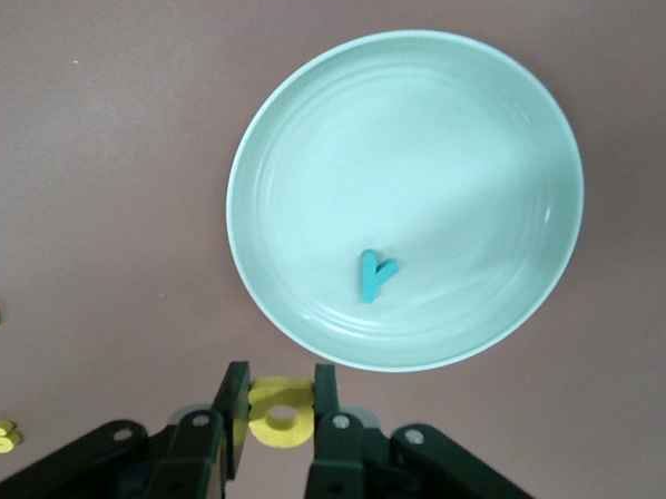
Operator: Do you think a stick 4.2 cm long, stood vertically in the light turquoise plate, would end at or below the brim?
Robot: no
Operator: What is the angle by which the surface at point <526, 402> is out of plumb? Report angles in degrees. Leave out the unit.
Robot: 90
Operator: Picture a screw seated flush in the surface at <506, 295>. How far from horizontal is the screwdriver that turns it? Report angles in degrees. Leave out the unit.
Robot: 52
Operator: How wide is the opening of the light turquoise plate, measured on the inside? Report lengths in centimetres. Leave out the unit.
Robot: 19.0
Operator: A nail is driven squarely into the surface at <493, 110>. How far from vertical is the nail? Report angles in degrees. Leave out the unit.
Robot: 25
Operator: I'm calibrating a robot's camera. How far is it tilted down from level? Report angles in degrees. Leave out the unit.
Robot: 69
